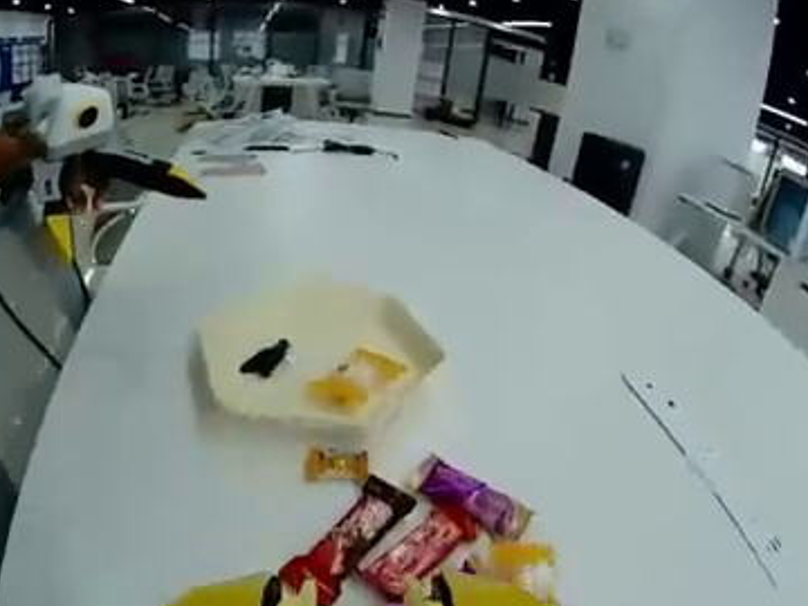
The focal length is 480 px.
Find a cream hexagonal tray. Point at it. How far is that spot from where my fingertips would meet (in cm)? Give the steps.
Where the fingertips would meet: at (401, 567), depth ≈ 12.8 cm
Cream hexagonal tray: at (326, 319), depth ≈ 48.5 cm
Forward = object depth - fingertip depth = 48.5 - 12.8 = 35.7 cm
Right of the fingertips ≈ -4.8 cm
Down from the fingertips ≈ -11.1 cm
Total distance = √(forward² + right² + down²) = √(35.7² + (-4.8)² + (-11.1)²) = 37.7 cm
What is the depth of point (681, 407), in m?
0.45
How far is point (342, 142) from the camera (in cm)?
121.7
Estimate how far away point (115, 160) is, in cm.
40.0
